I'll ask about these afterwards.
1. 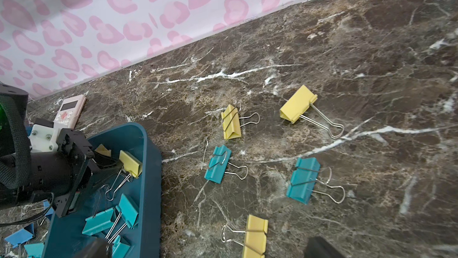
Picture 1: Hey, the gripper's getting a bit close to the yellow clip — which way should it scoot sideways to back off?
left
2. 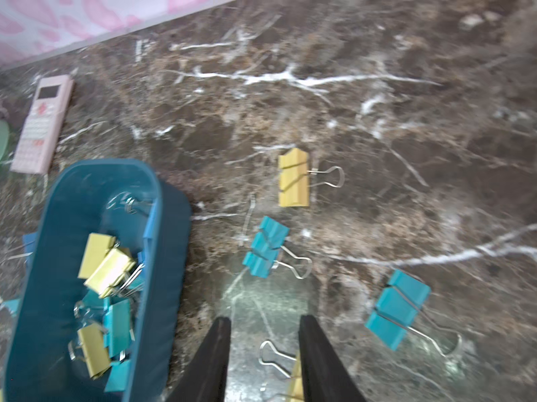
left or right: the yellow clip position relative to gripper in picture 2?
left
